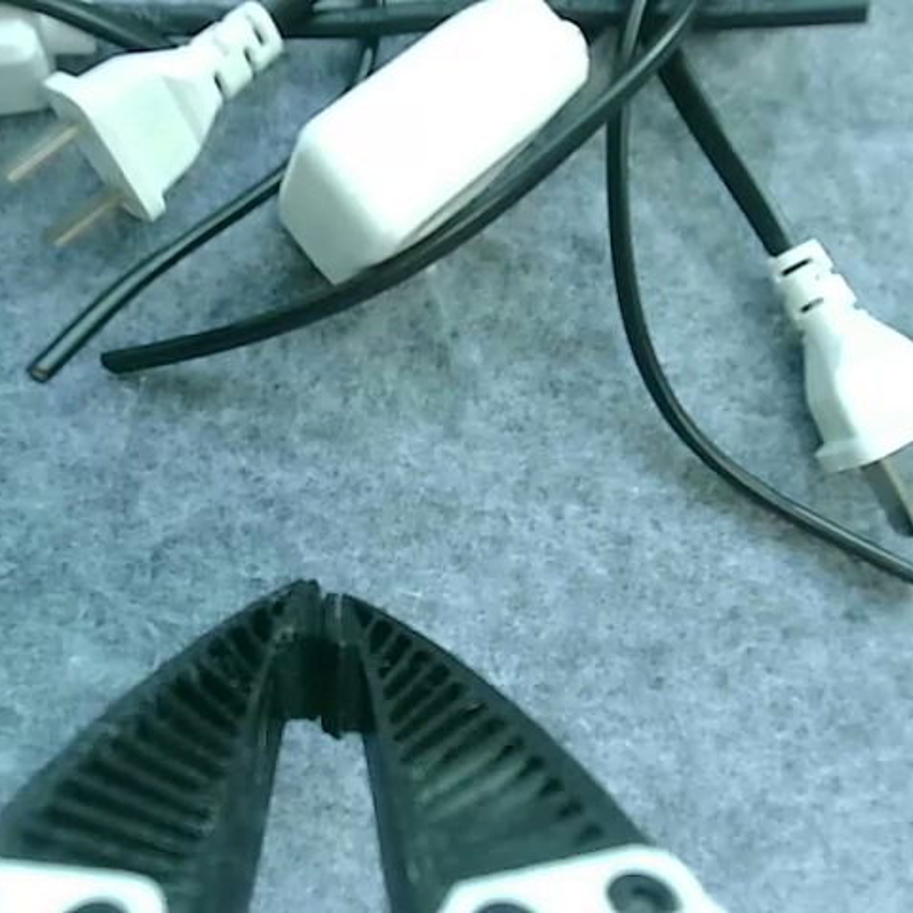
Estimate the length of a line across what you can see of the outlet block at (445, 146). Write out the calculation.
Physical size ≈ 2.3 cm
Edge pixels: (386, 65), (479, 193)
Apparent size = √((479 − 386)² + (193 − 65)²) = 158 px
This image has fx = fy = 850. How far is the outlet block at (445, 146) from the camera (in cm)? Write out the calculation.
Distance from the camera = focal length × physical size / apparent size = 850 × 2.3 / 158 = 12.4 cm
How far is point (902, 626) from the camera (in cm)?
15.4
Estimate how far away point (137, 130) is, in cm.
14.2
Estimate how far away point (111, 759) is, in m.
0.090
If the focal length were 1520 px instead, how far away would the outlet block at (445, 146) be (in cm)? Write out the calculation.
Distance from the camera = focal length × physical size / apparent size = 1520 × 2.3 / 158 = 22.1 cm
